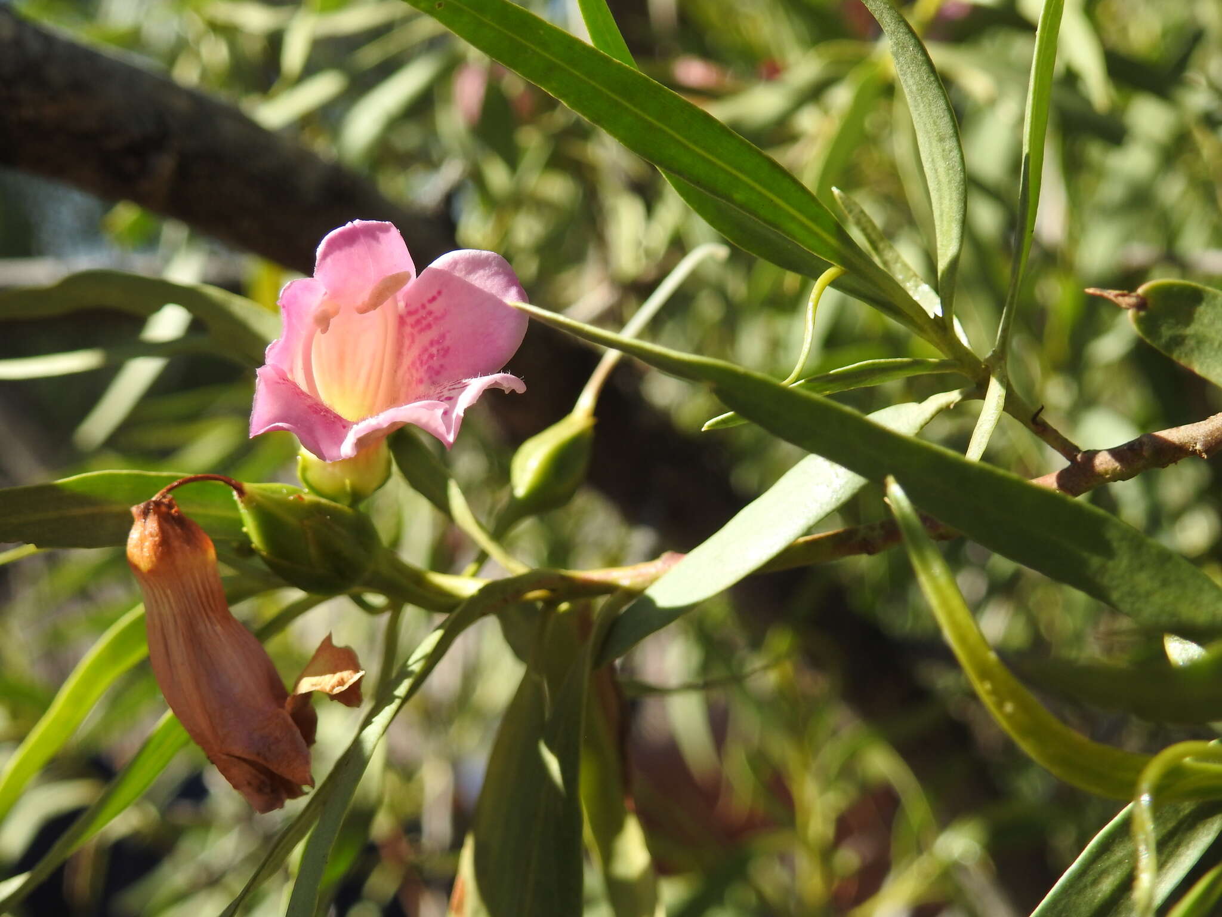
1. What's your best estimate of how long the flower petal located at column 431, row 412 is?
Approximately 1.3 centimetres
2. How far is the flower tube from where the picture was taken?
Approximately 11.2 centimetres
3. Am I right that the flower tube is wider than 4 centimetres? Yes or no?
No
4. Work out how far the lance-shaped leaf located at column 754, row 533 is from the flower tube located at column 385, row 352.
Approximately 3.5 centimetres
